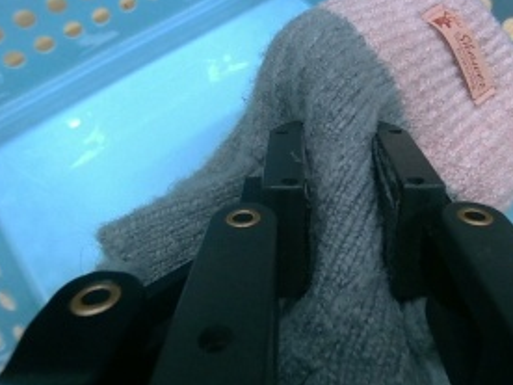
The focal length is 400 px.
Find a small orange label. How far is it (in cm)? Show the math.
Location: (443, 19)
Edges: (435, 6), (489, 95)
Size in pixels = √((489 - 435)² + (95 - 6)²) = 104 px
Physical size ≈ 3.3 cm
Distance from the camera = focal length × physical size / size in pixels = 400 × 3.3 / 104 = 12.7 cm
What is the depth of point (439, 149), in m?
0.115
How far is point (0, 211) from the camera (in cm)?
17.5
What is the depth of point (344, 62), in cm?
10.7
